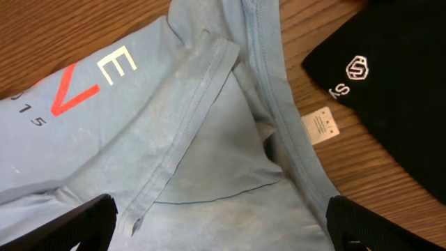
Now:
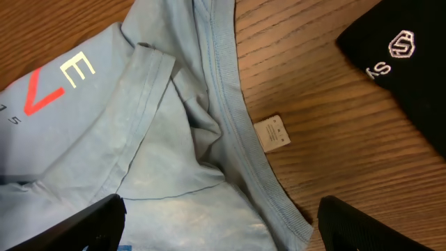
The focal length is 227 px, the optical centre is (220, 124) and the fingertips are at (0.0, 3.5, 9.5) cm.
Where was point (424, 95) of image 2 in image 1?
[381, 112]
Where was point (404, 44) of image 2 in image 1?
[359, 67]
